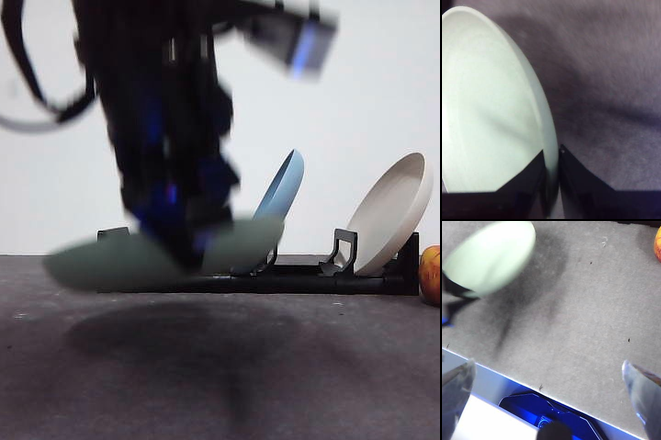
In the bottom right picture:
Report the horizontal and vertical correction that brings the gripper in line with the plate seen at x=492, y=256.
left: 4.8 inches, up: 1.7 inches
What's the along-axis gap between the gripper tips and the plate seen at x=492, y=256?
around 14.0 inches
